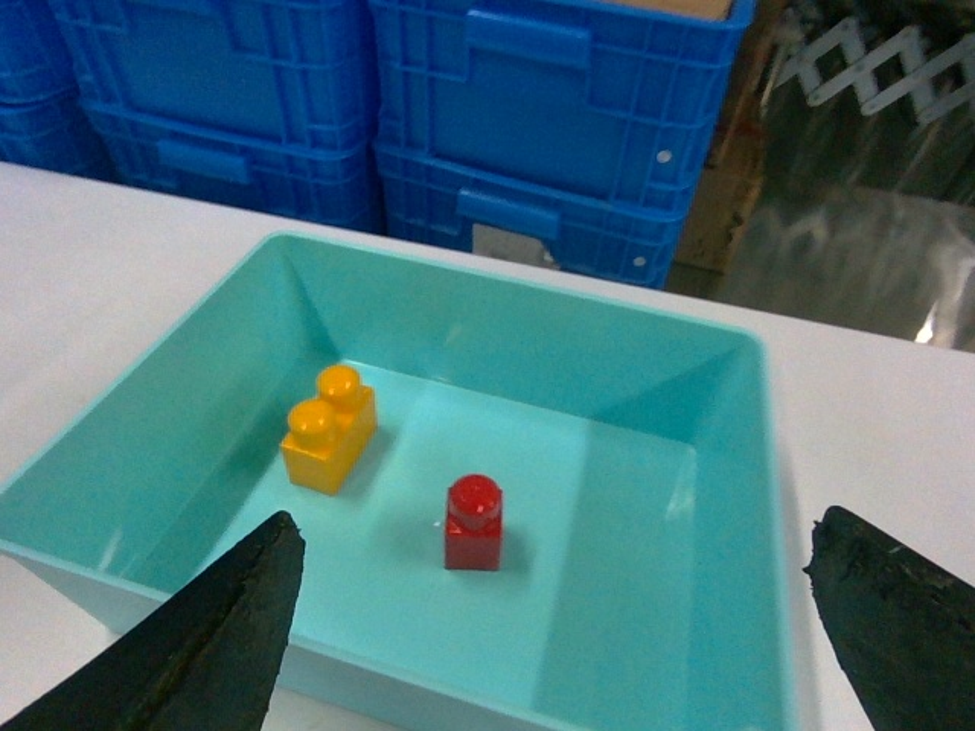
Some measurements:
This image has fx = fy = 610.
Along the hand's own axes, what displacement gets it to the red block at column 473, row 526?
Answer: Left 2.3 centimetres, down 15.4 centimetres and forward 15.9 centimetres.
